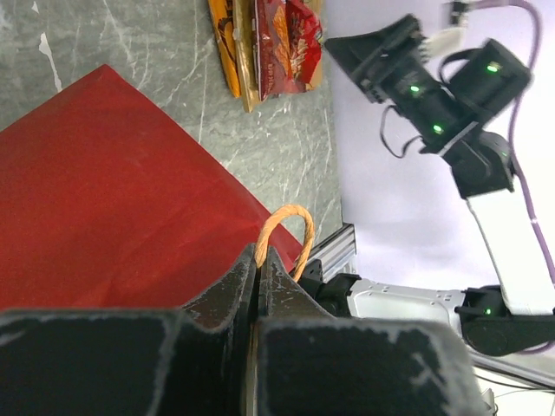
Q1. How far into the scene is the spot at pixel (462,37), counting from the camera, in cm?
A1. approx. 42.7 cm

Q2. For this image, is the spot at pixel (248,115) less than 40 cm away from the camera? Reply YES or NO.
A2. NO

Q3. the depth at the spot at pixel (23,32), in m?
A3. approx. 0.339 m

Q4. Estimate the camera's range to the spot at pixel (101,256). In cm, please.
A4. approx. 20.0 cm

